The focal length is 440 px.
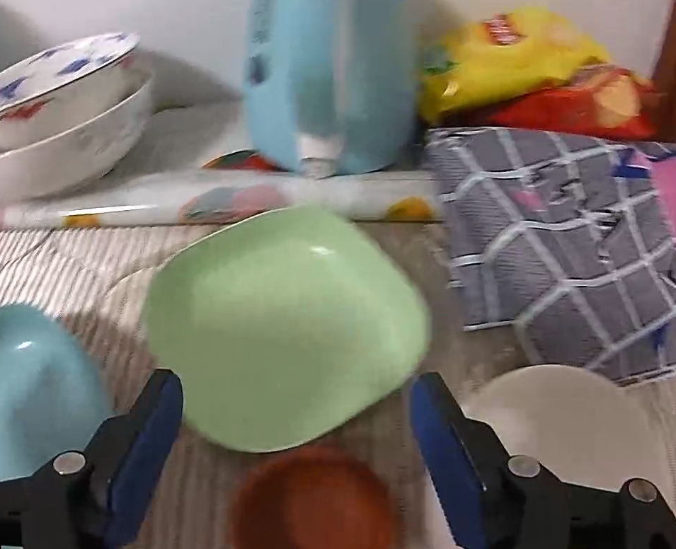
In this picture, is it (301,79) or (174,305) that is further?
(174,305)

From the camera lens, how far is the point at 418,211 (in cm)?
30.3

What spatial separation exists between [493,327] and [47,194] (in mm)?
345

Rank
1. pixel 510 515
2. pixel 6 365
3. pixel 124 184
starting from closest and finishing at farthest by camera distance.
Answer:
pixel 510 515, pixel 6 365, pixel 124 184

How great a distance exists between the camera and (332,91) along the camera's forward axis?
9.14 inches

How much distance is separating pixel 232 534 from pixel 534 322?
17.8 centimetres

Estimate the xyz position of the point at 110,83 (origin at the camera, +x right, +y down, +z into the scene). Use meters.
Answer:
(-0.178, -0.153, 0.288)

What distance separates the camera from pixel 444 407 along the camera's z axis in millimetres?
95

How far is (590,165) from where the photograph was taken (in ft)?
0.864

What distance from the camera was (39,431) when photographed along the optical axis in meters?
0.194

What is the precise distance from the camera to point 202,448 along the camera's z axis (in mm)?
210

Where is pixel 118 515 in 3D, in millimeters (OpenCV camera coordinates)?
(-38, 43, 61)

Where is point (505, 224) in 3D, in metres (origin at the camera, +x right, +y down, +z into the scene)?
(0.095, -0.028, 0.233)

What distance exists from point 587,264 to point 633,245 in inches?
2.23

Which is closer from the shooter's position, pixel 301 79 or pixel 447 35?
pixel 301 79

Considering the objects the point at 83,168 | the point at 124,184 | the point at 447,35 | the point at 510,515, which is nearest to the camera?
the point at 510,515

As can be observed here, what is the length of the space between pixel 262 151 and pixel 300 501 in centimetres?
26.4

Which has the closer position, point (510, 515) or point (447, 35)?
point (510, 515)

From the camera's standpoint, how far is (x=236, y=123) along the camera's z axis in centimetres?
40.3

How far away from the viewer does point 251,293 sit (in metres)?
0.276

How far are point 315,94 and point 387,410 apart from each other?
18.0 cm

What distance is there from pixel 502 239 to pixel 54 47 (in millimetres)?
484

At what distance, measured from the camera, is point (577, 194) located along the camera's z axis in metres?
0.265
